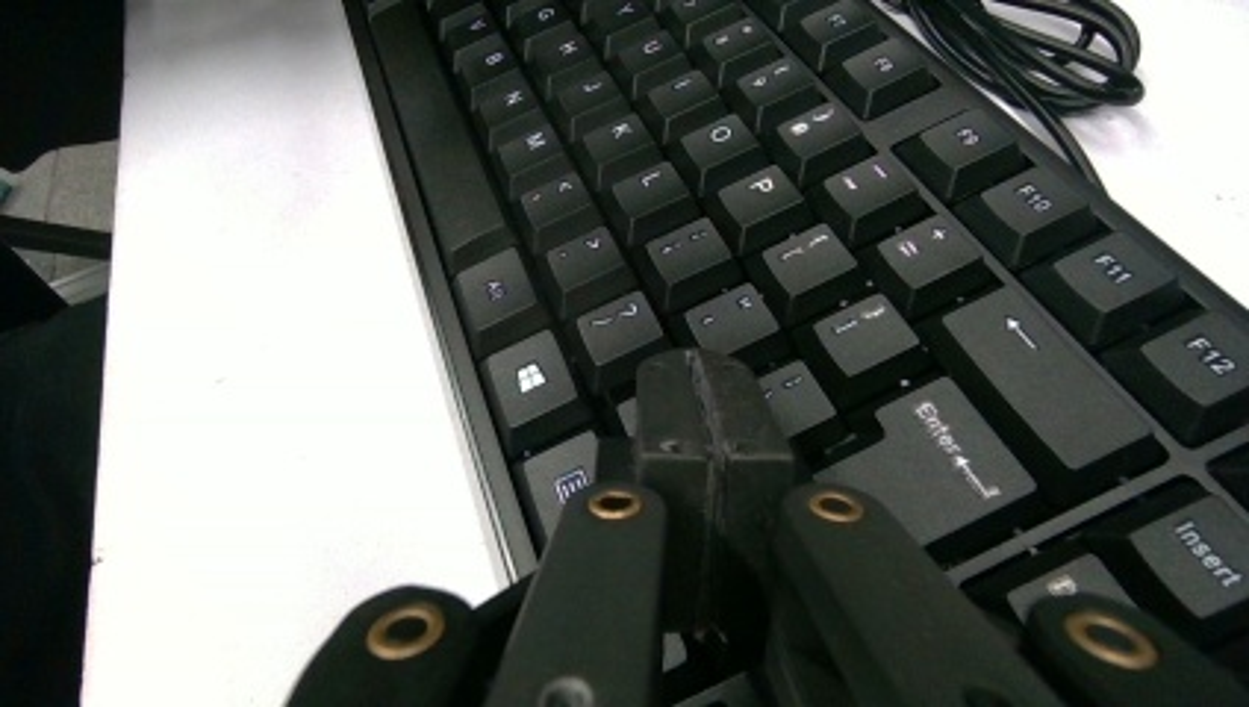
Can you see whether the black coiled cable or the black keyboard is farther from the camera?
The black coiled cable.
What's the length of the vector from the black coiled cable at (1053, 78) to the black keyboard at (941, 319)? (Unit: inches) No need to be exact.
3 inches.
